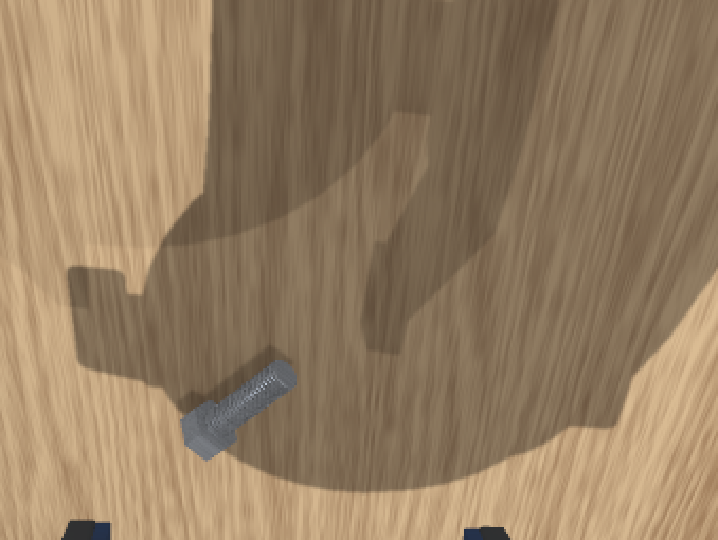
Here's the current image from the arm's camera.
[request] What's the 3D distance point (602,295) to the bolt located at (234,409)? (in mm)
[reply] About 89 mm
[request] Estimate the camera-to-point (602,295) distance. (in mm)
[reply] About 186 mm
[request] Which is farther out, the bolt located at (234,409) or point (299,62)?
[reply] The bolt located at (234,409)
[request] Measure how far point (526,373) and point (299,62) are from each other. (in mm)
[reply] About 91 mm
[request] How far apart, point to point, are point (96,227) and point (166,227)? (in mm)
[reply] About 17 mm
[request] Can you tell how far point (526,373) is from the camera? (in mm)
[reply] About 200 mm
